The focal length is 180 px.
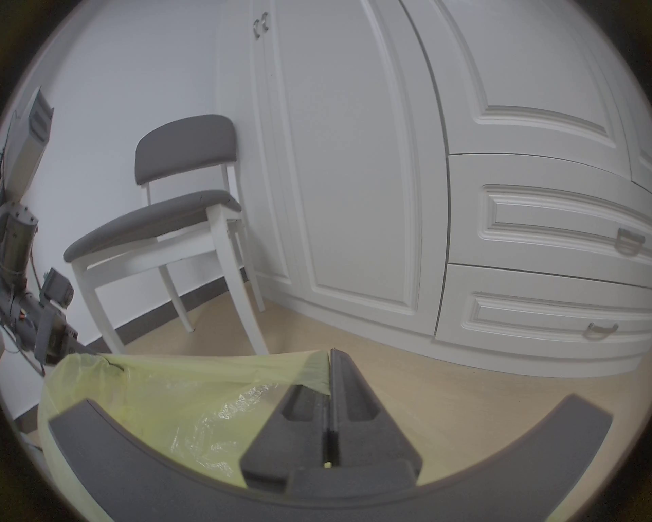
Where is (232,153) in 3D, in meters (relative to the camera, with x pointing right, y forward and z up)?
(-0.319, 0.499, 0.371)

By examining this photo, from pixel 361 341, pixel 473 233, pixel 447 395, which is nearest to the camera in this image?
pixel 473 233

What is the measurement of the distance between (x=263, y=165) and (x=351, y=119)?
0.31m

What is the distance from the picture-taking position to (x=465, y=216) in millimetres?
233

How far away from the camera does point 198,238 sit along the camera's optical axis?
0.797 ft

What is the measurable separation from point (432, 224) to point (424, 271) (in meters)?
0.09

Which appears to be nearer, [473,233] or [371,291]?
[473,233]

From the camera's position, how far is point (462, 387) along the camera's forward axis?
0.27 m

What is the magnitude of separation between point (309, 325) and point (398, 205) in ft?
1.54

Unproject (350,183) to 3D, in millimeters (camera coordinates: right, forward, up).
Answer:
(51, 340, 160)

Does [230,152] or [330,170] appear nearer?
[330,170]

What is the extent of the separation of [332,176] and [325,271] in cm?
24.0

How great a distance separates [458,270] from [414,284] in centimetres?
9.2

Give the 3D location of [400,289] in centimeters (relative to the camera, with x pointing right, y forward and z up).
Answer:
(16.1, 35.7, -5.9)

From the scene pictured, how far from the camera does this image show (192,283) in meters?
0.78

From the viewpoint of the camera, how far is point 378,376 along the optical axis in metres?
0.36

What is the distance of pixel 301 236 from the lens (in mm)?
484

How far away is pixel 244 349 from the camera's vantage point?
1.633 ft

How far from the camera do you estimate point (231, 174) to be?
1.739ft

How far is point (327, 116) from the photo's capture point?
0.31m

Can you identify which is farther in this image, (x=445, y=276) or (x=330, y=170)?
(x=330, y=170)

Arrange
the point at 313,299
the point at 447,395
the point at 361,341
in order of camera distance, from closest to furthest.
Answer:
the point at 447,395 → the point at 361,341 → the point at 313,299

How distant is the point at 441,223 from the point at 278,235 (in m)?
0.45
